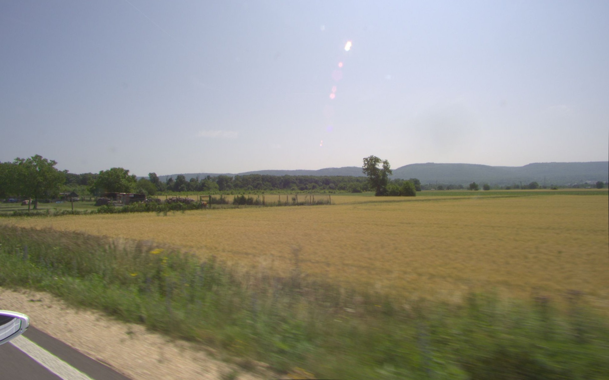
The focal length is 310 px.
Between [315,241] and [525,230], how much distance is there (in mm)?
11135

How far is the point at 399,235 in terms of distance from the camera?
14350 mm

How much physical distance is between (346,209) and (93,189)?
206 ft

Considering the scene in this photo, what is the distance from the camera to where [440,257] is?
947 centimetres

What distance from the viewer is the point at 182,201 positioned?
143 ft

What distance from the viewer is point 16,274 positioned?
19.0 feet

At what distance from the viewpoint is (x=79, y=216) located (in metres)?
26.4

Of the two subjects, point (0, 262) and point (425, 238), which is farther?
point (425, 238)

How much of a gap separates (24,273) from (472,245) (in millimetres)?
12484

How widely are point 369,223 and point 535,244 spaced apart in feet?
30.2

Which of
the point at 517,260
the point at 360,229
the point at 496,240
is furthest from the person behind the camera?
the point at 360,229

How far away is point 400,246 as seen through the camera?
11291 mm

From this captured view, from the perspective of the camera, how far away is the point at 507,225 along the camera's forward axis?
17.4 metres

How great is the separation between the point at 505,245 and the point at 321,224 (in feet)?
33.6

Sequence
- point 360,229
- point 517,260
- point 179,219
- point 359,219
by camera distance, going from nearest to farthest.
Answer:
1. point 517,260
2. point 360,229
3. point 359,219
4. point 179,219

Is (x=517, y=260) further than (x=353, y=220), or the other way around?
(x=353, y=220)

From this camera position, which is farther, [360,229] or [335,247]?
[360,229]

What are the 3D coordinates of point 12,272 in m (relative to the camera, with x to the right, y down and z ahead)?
(-5.65, 1.43, 6.03)

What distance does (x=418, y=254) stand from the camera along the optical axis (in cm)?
974

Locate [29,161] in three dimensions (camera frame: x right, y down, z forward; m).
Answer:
(-44.74, -5.42, 50.61)

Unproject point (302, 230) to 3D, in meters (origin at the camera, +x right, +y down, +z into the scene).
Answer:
(-0.12, 1.77, 16.52)

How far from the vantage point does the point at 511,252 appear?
9911 millimetres

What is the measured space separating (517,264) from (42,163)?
213 feet
